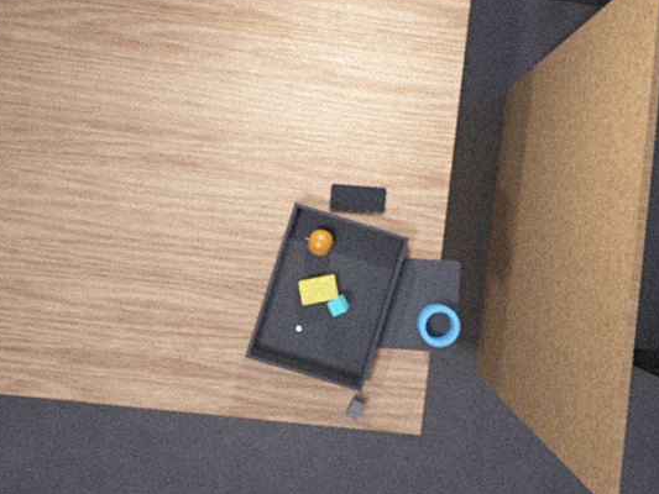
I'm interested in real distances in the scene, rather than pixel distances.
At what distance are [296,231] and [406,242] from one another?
29.0cm

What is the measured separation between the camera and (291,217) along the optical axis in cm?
143.1

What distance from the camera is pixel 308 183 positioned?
1503mm

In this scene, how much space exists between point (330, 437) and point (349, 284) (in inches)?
44.23

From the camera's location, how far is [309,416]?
1.52 m

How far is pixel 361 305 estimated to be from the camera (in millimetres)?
1506

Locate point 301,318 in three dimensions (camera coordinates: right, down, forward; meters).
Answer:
(-0.072, 0.183, 1.509)

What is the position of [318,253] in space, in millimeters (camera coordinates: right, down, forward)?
(-27, 17, 1455)

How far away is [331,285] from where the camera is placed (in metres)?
1.47

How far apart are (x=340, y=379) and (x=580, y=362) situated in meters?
0.60

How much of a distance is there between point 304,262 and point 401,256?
25.5 centimetres

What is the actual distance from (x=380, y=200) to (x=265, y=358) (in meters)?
0.49

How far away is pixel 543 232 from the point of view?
1.74 metres

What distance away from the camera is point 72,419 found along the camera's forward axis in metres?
2.41

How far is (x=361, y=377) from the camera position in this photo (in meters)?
1.45

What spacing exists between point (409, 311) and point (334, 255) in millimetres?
248

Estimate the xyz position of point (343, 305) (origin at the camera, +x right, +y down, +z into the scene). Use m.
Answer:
(0.034, 0.145, 1.434)

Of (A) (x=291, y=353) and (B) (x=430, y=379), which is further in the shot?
(B) (x=430, y=379)

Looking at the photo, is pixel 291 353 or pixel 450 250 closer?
pixel 291 353

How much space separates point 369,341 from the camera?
1.51 meters
